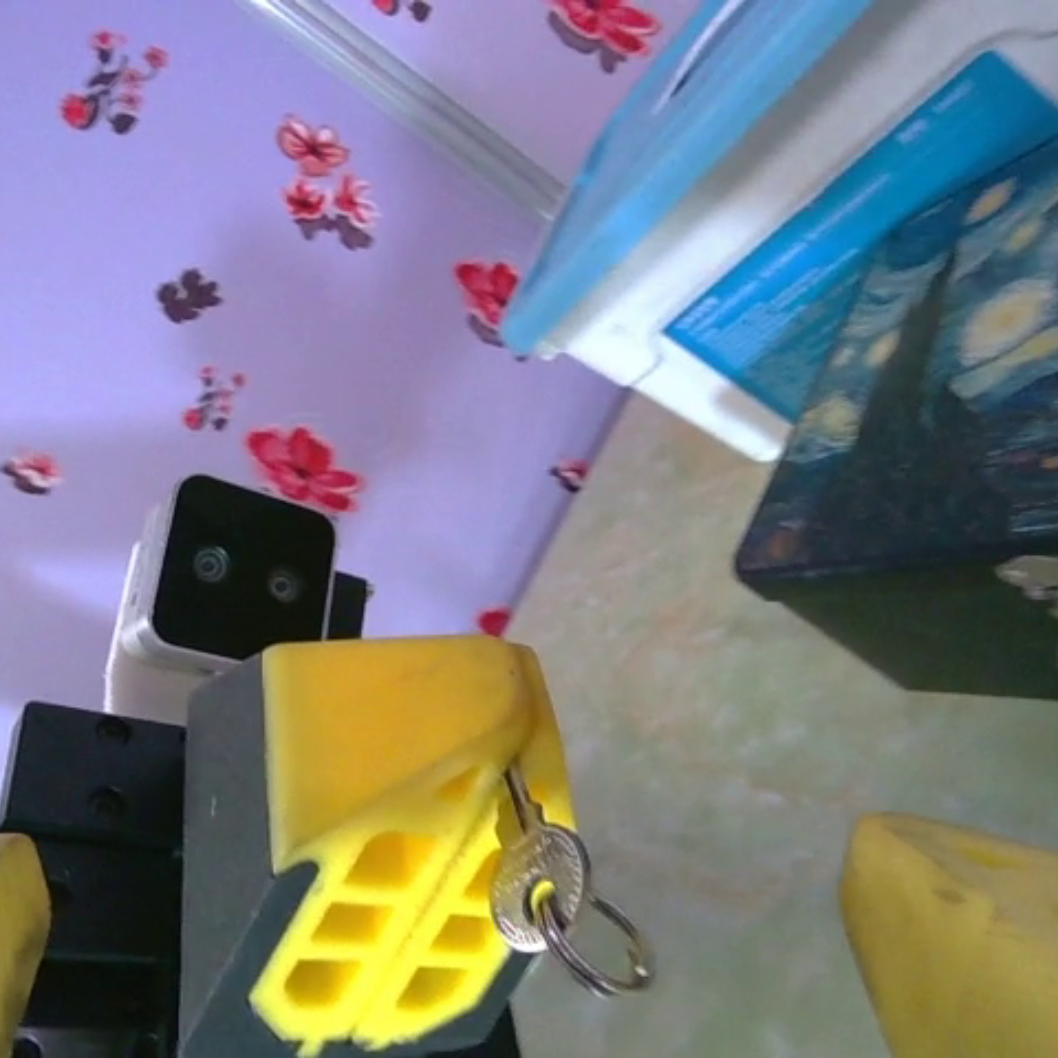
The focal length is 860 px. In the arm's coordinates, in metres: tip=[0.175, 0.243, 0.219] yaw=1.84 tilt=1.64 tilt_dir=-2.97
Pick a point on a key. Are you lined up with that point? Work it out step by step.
Key: pixel (534, 867)
Spot straight below the gripper: right of the picture
Gap right in the picture: about 0.000 m
Gap up in the picture: about 0.009 m
Picture right, in the arm's axes = (cos(yaw), sin(yaw)) = (cos(1.84), sin(1.84)) = (-0.266, 0.964)
Picture up, in the arm's axes = (-sin(yaw), cos(yaw)) = (-0.964, -0.266)
Move = gap right * picture right + gap up * picture up = 0.000 * (-0.266, 0.964) + 0.009 * (-0.964, -0.266) = (-0.009, -0.002) m
Goal = tip + move = (0.175, 0.243) + (-0.009, -0.002) = (0.166, 0.241) m
Length of the move = sqrt((-0.009)^2 + (-0.002)^2) = 0.009 m
Lined up (within 0.02 m)? 0.009 < 0.02, so yes
